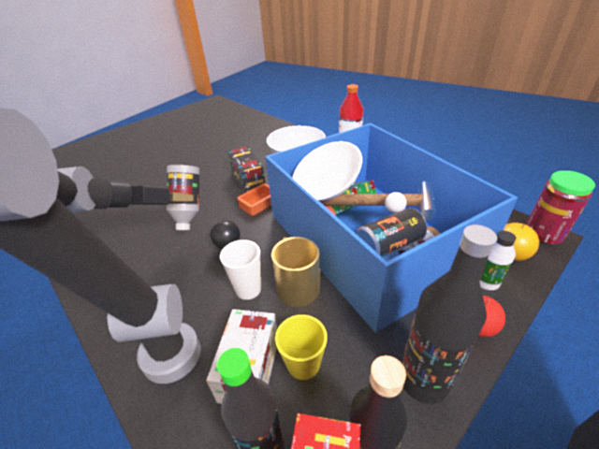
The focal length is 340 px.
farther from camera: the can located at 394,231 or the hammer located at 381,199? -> the hammer
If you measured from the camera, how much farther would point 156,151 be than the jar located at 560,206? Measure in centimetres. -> 50.8 cm
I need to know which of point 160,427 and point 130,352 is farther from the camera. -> point 130,352
